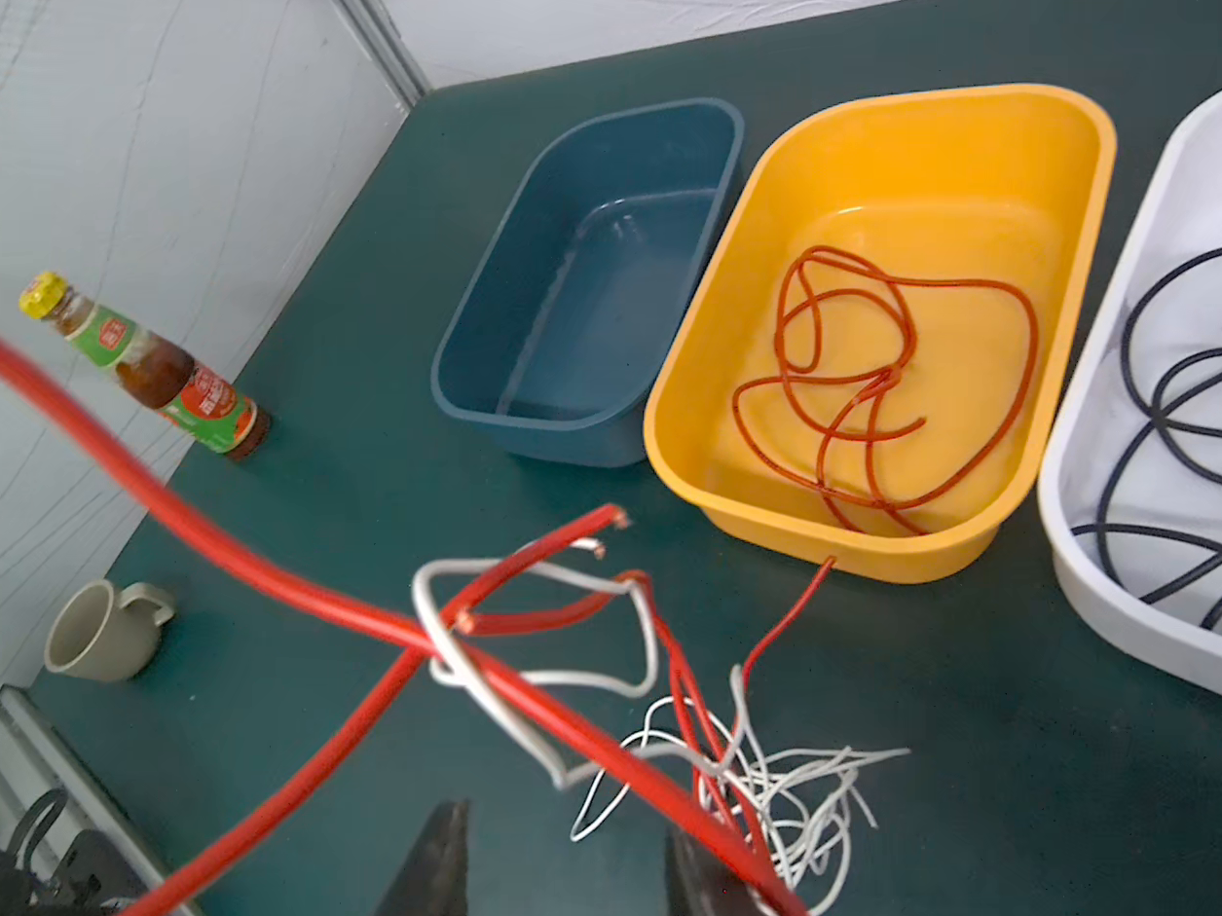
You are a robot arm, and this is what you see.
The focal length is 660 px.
To slide the sauce bottle at pixel (158, 371) to the nearest side edge of the photo, which way should it move, left or right? Answer: left
To retreat from the beige mug, should a gripper at the image's centre head right or left in the picture? Answer: right
Cropping away the half of the image without the beige mug, which half would be kept, right or left? Answer: left
Splitting the image down the middle and listing items per half, on which half's list, right or left, does the glossy yellow bin at pixel (956, 184) appear? Answer: right
If the robot turned its wrist camera as little as possible so that the sauce bottle at pixel (158, 371) just slipped out of view, would it turn left or right? Answer: right
